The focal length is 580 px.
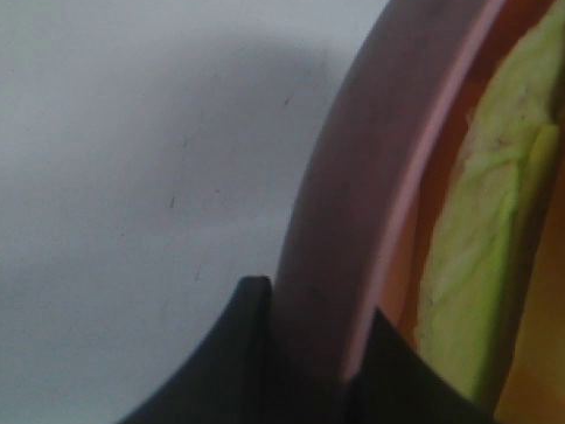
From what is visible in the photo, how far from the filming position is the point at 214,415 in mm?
72

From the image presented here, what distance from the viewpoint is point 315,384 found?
85 mm

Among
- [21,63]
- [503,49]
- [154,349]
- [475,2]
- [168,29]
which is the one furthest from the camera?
[154,349]

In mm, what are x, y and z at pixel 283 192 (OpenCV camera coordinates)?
(0, -11, 330)

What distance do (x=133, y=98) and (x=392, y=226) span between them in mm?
202

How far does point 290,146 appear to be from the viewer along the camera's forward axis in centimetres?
32.5

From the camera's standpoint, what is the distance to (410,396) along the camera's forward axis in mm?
76

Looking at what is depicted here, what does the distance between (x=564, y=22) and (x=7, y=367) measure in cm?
24.2

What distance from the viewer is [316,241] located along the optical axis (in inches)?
3.32

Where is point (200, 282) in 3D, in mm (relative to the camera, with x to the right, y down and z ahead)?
(-43, 36, 308)

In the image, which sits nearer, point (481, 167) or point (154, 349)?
point (481, 167)

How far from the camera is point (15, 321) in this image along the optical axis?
249mm

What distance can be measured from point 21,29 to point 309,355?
0.623ft

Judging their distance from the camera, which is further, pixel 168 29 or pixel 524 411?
pixel 168 29

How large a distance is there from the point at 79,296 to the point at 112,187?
0.050 m

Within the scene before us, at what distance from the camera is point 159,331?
29.9cm

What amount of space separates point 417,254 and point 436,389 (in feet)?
0.145

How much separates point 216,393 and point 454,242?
6.3 cm

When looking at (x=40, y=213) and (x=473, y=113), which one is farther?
(x=40, y=213)

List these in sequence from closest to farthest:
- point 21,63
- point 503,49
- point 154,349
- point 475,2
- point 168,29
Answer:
point 475,2 → point 503,49 → point 21,63 → point 168,29 → point 154,349

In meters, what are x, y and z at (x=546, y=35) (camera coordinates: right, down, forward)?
(0.053, -0.035, 0.115)

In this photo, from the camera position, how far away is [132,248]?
0.275 m

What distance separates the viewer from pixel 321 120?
1.101 ft
